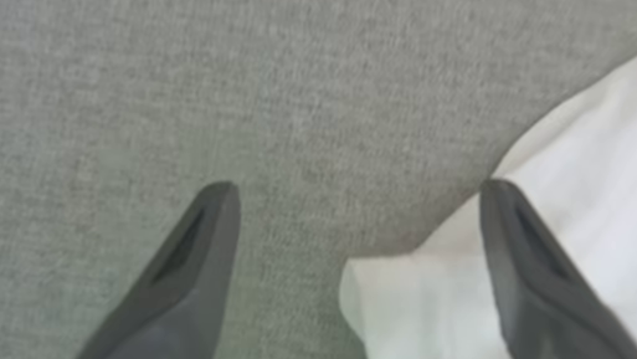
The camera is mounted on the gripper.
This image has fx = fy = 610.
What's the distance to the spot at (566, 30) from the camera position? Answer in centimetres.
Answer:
Close to 15.2 cm.
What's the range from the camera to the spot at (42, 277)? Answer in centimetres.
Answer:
Looks like 14.2 cm.
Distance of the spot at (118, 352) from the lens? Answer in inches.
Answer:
It's 3.0 in away.
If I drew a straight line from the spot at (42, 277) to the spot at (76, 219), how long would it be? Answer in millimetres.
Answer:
~15 mm
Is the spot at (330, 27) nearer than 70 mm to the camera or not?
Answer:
no
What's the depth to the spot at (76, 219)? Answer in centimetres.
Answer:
Looks like 14.4 cm.
